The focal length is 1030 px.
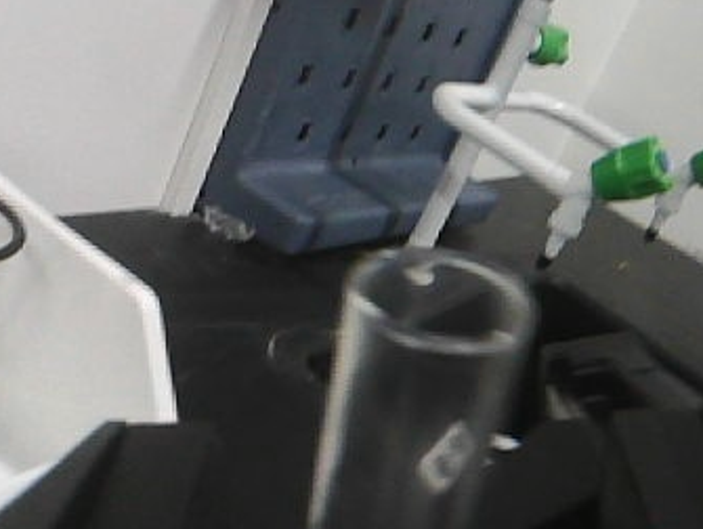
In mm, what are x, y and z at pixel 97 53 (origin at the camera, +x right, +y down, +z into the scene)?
(-178, -148, 741)

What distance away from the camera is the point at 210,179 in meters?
0.888

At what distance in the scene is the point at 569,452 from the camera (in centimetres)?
15.4

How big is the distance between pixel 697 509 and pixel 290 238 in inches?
30.53

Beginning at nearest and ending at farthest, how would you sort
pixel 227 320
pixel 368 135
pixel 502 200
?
pixel 227 320 < pixel 368 135 < pixel 502 200

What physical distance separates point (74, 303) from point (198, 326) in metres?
0.220

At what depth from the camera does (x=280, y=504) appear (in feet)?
1.960

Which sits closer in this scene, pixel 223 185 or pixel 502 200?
pixel 223 185

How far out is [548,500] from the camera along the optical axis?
0.465 ft

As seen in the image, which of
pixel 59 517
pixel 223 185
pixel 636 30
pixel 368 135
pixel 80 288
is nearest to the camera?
pixel 59 517

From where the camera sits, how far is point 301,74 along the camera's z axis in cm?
89.0

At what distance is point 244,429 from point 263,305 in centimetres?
16.6

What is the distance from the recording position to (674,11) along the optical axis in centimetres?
144.3

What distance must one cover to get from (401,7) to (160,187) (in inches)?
10.96

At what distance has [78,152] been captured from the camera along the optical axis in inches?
30.77

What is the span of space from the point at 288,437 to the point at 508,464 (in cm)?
51.8

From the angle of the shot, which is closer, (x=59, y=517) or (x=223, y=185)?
(x=59, y=517)

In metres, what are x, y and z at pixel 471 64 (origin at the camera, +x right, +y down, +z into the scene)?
(0.130, -0.218, 1.123)

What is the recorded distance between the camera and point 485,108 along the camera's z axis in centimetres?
88.1

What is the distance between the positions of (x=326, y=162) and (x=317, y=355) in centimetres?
28.0

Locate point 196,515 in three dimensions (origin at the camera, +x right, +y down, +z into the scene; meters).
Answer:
(-0.014, 0.023, 0.099)

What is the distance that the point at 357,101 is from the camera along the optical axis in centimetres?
98.5

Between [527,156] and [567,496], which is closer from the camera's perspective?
[567,496]
